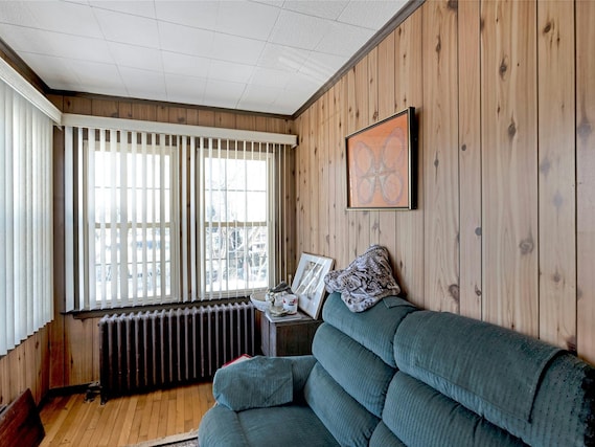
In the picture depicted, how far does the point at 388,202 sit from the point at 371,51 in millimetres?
999

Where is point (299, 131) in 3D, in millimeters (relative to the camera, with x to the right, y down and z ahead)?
(22, -946, 3330)

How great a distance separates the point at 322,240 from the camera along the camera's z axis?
2.83m

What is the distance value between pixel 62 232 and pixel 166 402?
5.49 feet

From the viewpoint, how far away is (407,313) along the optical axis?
1.53 meters

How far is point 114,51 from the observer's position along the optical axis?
2166 mm

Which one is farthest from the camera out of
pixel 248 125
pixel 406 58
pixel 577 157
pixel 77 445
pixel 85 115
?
pixel 248 125

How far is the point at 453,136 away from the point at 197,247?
2.42m

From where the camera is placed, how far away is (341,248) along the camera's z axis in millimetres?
2494

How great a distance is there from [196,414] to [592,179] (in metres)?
2.77

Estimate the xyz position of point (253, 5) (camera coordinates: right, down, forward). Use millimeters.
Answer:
(-230, -1142, 1702)

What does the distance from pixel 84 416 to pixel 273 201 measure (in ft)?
7.68

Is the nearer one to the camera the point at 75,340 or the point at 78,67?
the point at 78,67

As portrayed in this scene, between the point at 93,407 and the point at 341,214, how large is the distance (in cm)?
249

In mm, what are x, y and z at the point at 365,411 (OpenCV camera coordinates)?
(318, 881, 1516)

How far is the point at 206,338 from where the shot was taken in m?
2.96

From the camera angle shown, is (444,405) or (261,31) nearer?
(444,405)

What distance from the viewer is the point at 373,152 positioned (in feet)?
6.61

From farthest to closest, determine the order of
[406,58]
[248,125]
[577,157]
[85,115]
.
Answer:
1. [248,125]
2. [85,115]
3. [406,58]
4. [577,157]

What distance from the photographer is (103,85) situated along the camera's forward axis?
2689 millimetres

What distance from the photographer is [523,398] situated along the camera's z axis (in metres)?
0.92

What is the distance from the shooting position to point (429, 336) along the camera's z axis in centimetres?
128

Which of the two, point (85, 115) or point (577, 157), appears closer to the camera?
point (577, 157)
